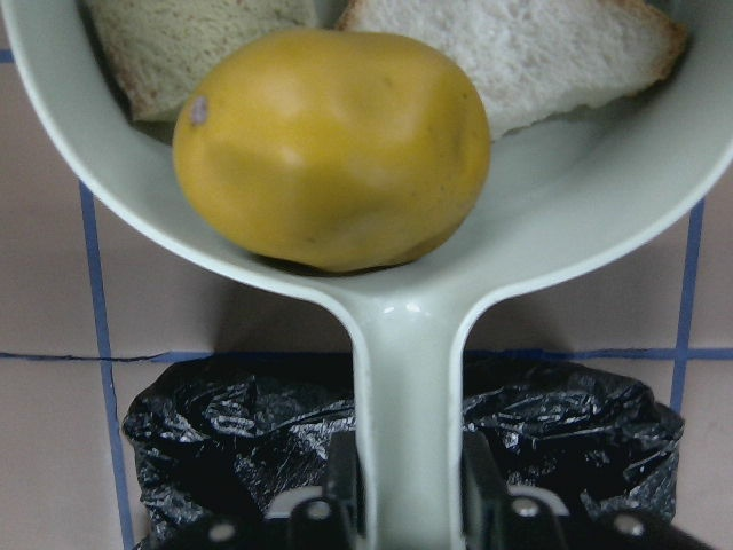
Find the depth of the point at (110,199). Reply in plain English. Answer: Roughly 5.4 in from the viewpoint.
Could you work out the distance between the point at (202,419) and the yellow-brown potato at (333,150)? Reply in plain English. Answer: Just about 10.2 in.
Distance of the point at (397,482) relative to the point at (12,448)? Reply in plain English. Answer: My estimate is 18.3 in.
